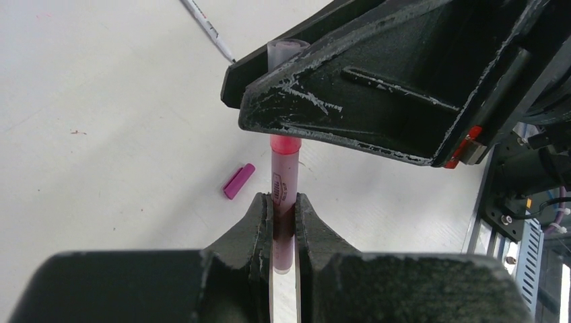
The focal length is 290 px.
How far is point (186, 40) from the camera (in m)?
0.338
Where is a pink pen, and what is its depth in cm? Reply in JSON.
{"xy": [284, 48], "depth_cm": 9.5}
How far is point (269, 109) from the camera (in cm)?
9.2
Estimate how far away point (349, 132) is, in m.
0.109
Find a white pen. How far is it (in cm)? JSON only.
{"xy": [203, 18], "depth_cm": 35.2}
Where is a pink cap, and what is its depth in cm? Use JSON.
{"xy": [238, 180], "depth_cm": 28.9}
